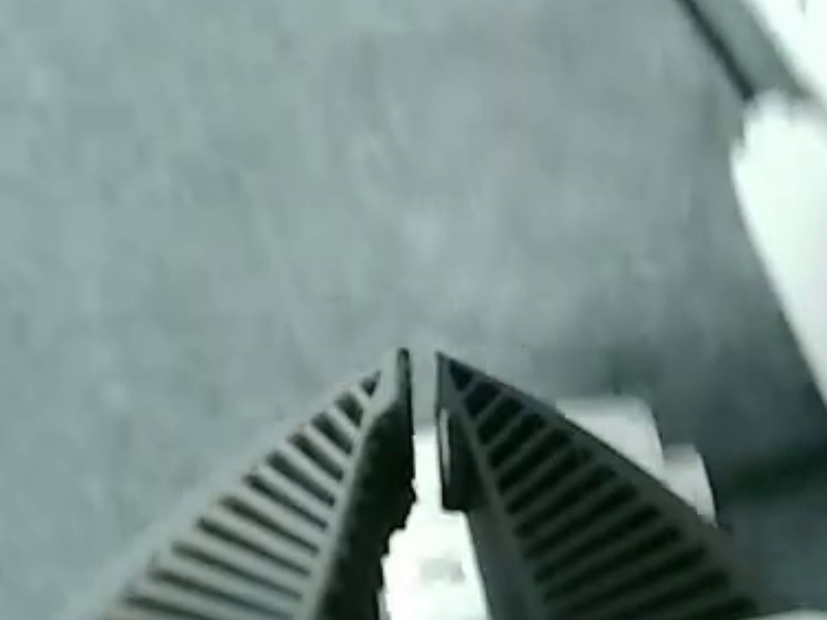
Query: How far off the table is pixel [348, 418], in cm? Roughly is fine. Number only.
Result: 8
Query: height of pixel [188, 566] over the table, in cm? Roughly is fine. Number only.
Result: 10
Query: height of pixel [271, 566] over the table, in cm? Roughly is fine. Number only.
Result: 10
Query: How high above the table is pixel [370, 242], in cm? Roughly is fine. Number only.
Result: 0
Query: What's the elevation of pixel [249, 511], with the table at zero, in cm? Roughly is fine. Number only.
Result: 9
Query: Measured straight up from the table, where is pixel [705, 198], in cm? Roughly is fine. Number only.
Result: 0
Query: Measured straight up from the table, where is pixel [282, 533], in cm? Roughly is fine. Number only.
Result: 9
